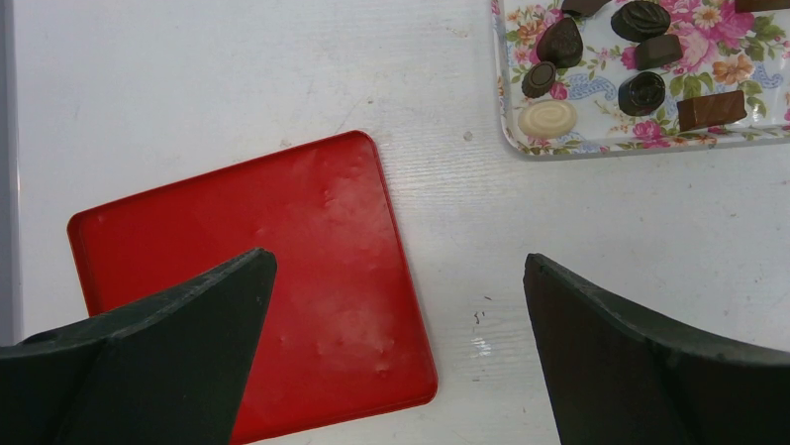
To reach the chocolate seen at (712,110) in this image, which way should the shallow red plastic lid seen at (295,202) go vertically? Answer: up
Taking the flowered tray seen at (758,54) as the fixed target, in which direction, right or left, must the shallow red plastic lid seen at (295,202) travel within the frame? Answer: right
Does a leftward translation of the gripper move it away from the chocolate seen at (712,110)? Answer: Yes
